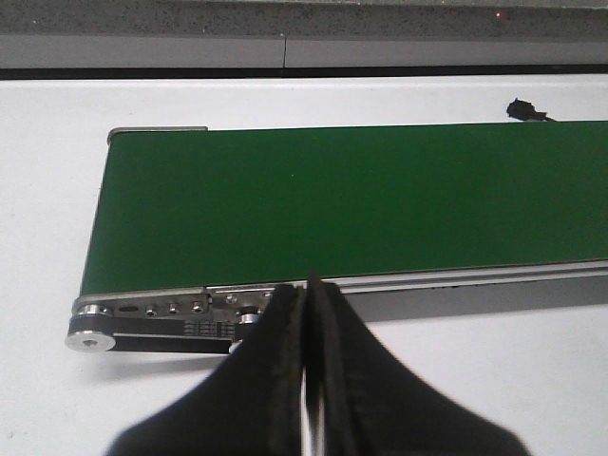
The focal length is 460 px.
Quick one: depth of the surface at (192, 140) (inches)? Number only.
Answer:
15.1
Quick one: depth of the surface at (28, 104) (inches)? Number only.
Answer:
19.5
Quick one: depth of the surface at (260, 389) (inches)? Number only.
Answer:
2.8
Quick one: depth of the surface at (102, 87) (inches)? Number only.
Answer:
20.5
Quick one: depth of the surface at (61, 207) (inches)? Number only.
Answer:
16.2
